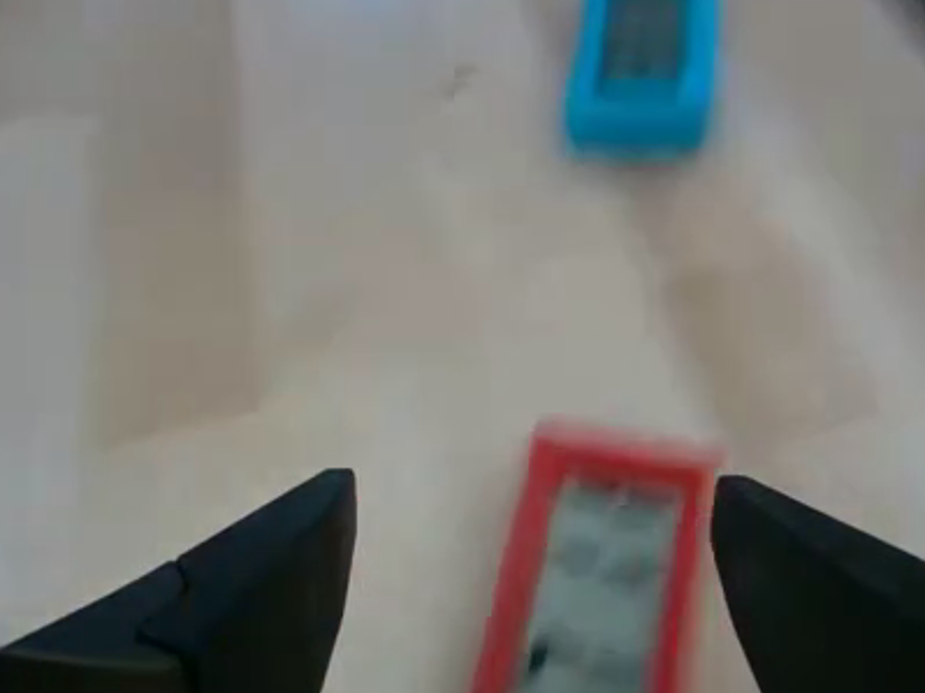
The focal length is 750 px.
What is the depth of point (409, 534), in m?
0.156
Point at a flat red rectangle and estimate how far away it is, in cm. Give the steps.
Location: (594, 610)
Edge pixels: (494, 594), (690, 630)
Apparent size = sqrt((690 - 494)^2 + (630 - 594)^2) = 199 px
Real size: about 3.7 cm
Distance from the camera = focal length * real size / apparent size = 750 * 3.7 / 199 = 13.9 cm
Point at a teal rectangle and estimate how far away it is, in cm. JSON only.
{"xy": [645, 49], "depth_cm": 20.4}
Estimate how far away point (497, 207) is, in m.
0.193
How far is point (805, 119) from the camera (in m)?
0.190
